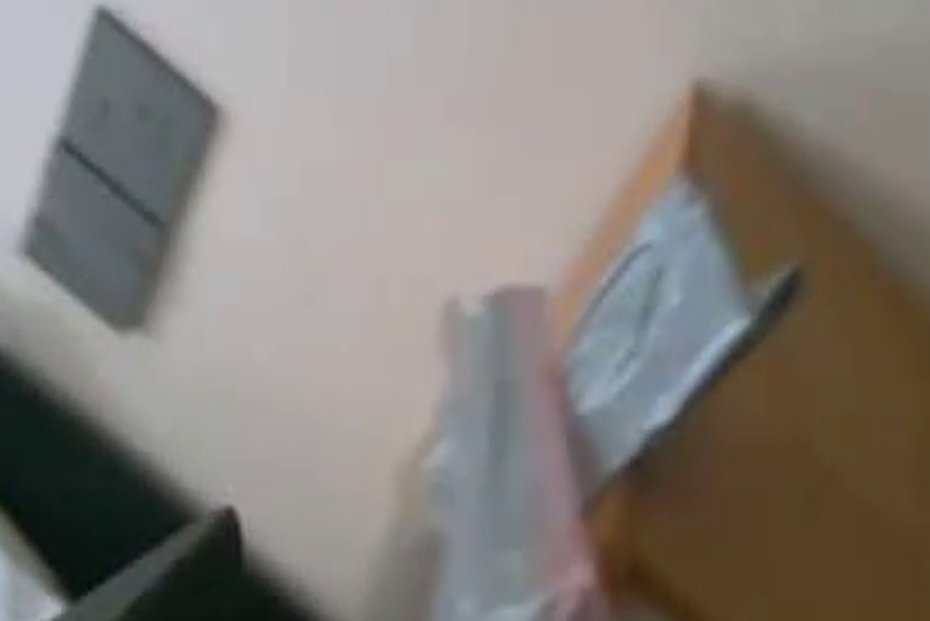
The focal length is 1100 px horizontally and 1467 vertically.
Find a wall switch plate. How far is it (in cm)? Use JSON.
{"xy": [113, 168], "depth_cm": 75.5}
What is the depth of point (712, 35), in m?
0.65
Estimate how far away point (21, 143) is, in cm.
75.9
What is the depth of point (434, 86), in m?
0.69
